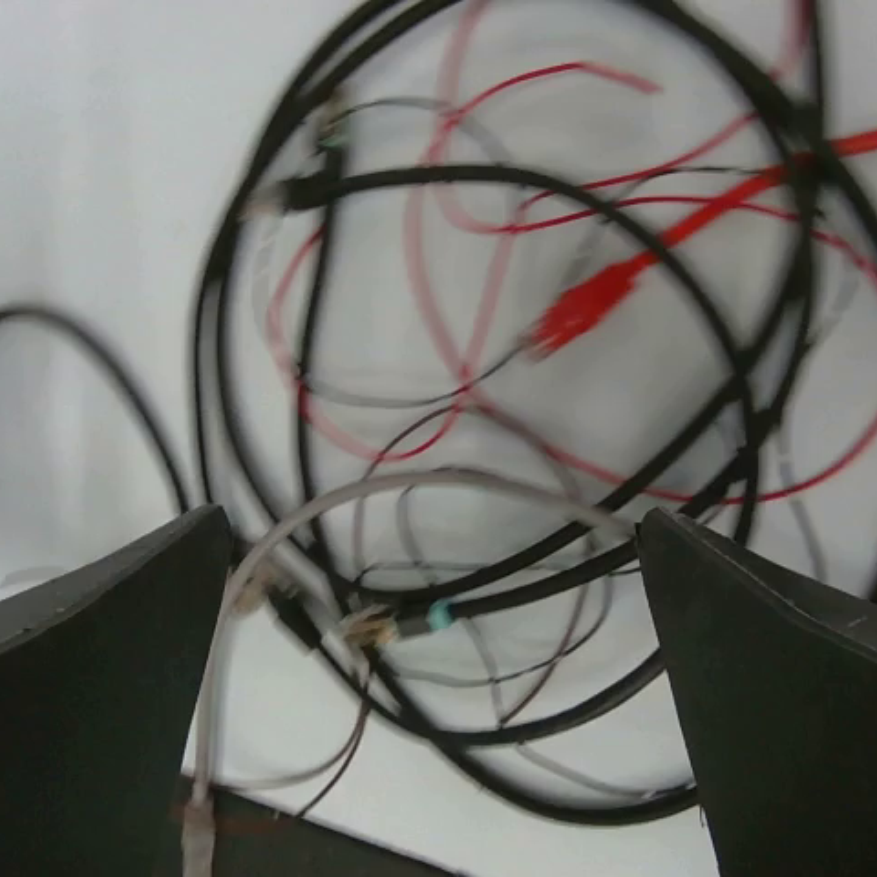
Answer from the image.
In the left-right direction, how far is the red plug seen at column 587, row 306 from the fingers? Use a full sentence.
The left-right offset of the red plug seen at column 587, row 306 with respect to the end effector is 2.0 inches right.
From the camera, how far is the red plug seen at column 587, row 306? Use a full sentence.
From the lens, the red plug seen at column 587, row 306 is about 9.2 inches away.
